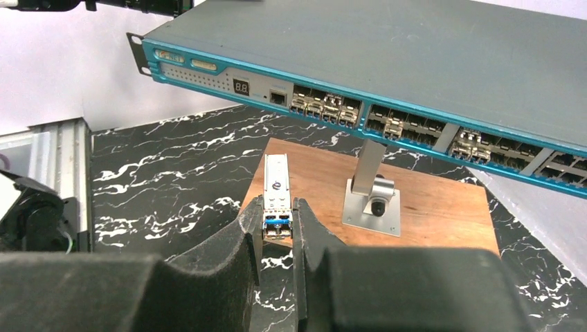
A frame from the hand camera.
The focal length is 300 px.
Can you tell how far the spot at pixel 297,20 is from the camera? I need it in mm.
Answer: 315 millimetres.
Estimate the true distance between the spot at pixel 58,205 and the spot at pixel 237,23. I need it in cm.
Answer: 32.3 centimetres.
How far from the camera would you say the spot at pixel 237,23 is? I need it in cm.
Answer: 30.1 centimetres.
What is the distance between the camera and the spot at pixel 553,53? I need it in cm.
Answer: 30.0 centimetres.
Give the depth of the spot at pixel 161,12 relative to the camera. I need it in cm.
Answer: 35.8 centimetres.
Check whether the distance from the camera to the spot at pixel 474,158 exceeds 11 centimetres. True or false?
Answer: True.
